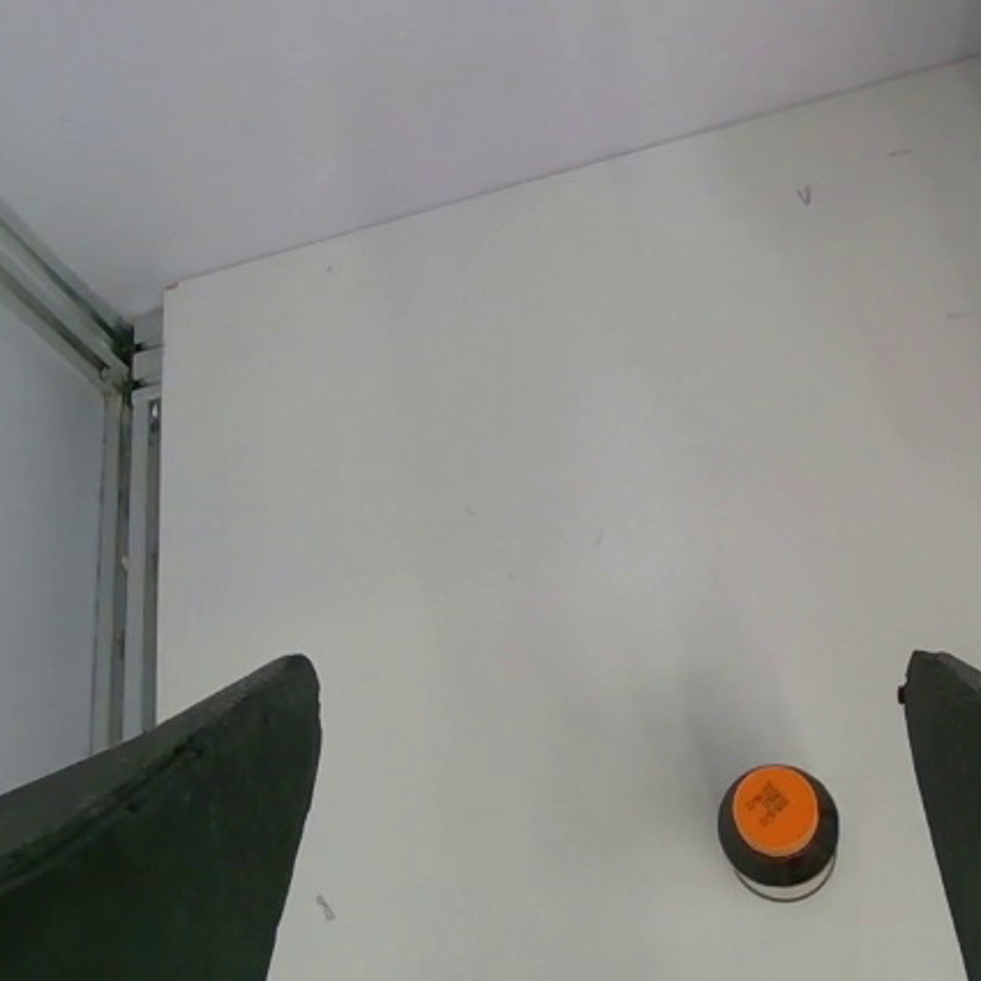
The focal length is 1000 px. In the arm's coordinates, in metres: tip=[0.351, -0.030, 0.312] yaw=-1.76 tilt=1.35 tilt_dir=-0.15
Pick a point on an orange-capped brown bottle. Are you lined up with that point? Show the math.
Orange-capped brown bottle: at (779, 825)
Spot straight below the gripper: (751, 920)
Offset right in the picture ≈ 0.017 m
Offset up in the picture ≈ 0.019 m
Picture right, in the arm's axes = (cos(yaw), sin(yaw)) = (cos(-1.76), sin(-1.76)) = (-0.188, -0.982)
Picture up, in the arm's axes = (-sin(yaw), cos(yaw)) = (0.982, -0.188)
Move = offset right * picture right + offset up * picture up = 0.017 * (-0.188, -0.982) + 0.019 * (0.982, -0.188) = (0.015, -0.020) m
Goal = tip + move = (0.351, -0.030) + (0.015, -0.020) = (0.366, -0.050) m
Distance to move = sqrt(0.015^2 + (-0.020)^2) = 0.025 m
Lined up (within 0.02 m)? 0.025 >= 0.02, so no
